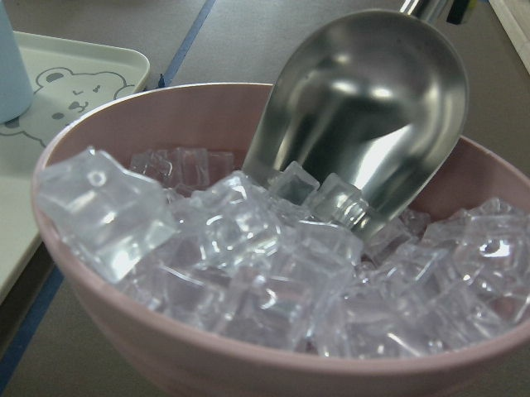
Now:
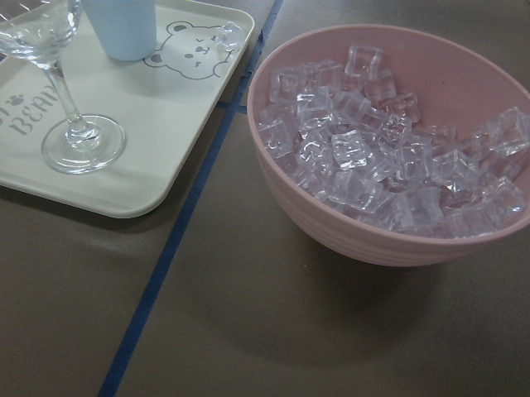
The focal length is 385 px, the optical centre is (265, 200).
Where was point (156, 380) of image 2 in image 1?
out of view
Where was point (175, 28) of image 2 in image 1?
[48, 78]
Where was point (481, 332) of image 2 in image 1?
out of view
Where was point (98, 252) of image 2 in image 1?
out of view
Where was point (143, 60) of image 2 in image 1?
out of view
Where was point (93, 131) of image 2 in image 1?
out of view
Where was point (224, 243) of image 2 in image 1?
out of view
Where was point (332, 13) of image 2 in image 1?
[257, 47]
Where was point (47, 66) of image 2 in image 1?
out of view
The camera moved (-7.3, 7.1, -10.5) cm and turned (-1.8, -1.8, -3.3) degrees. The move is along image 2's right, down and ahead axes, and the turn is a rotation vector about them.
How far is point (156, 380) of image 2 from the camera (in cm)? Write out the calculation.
Match in image 1: out of view, so can't triangulate
Depth: about 23.9 cm
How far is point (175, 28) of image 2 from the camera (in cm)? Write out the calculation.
Match in image 1: (48, 78)
Lens distortion: small
With the camera's turn undone = (48, 78) rotated by (1.8, 1.8, 3.3) degrees = (69, 55)
Shift in x = 69 - 175 = -106 px
Pixels from centre = 69 - 265 = -196 px
Depth = (focal length * move right - pixels from centre * move ahead) / shift = (385 * (-7.3) - (-196) * (-10.5)) / (-106) = (-2810.5 - 2058) / (-106) = -4868.5 / (-106) = 45.9 cm
